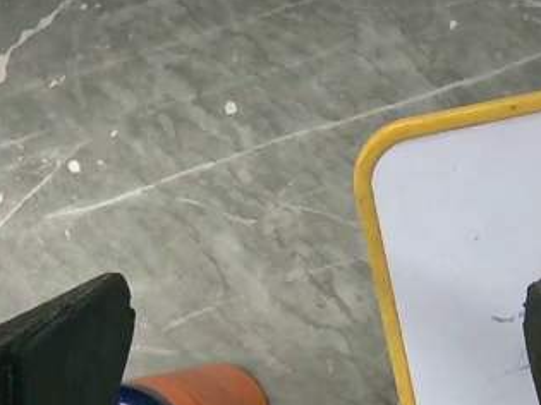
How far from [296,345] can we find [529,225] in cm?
16.2

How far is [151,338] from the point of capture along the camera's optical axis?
14.57 inches

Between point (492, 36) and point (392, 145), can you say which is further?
point (492, 36)

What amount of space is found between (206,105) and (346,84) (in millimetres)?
79

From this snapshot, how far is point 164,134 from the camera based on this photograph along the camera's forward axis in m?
0.39

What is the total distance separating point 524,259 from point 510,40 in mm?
171

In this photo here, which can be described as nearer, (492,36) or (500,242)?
(500,242)

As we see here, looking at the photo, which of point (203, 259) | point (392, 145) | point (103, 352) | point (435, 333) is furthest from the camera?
point (203, 259)

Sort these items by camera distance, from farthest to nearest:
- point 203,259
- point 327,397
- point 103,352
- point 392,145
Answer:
1. point 203,259
2. point 327,397
3. point 392,145
4. point 103,352

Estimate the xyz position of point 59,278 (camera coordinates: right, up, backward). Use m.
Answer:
(-0.115, -0.042, -0.387)

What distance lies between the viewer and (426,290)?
23.8cm

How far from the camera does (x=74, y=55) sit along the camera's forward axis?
16.10 inches

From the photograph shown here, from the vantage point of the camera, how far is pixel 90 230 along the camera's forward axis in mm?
388

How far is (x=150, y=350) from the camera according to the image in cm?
36.9

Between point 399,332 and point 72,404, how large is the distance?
152 millimetres

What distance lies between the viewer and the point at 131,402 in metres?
0.23

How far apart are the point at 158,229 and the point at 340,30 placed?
0.490 feet

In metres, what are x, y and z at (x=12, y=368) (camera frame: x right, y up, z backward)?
(-0.036, -0.023, -0.099)

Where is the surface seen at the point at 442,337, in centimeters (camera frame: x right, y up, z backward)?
(6.4, -5.0, -24.6)

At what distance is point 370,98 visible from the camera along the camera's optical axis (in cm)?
36.7

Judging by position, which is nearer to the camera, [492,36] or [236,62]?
[492,36]

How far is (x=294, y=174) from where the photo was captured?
14.51 inches

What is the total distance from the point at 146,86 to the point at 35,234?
10.4 cm
